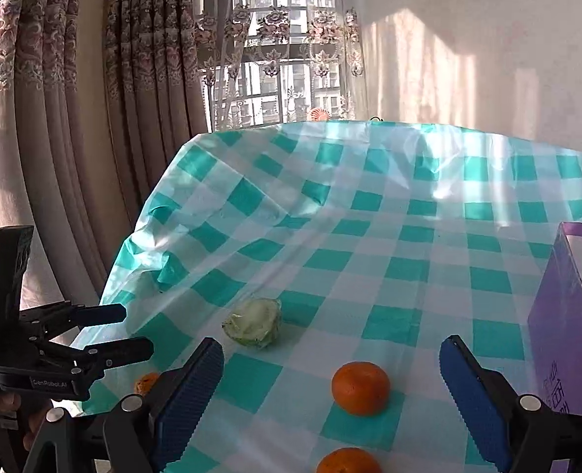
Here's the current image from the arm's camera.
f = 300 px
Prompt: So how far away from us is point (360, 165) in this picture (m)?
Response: 0.651 meters

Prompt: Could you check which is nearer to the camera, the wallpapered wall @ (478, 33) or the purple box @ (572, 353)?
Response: The purple box

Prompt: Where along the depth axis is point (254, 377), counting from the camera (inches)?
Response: 10.0 inches

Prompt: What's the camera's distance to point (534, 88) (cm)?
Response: 64.3 centimeters

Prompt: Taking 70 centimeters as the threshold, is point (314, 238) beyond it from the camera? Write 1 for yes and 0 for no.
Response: 0

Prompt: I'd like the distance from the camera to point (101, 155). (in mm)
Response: 838 millimeters

